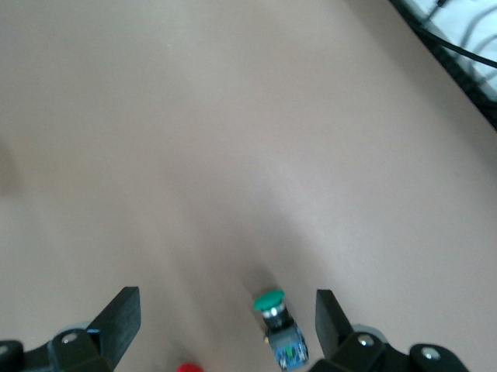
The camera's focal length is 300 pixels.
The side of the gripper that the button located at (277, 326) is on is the right.
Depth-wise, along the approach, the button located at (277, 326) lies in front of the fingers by one hundred fifty-three millimetres.
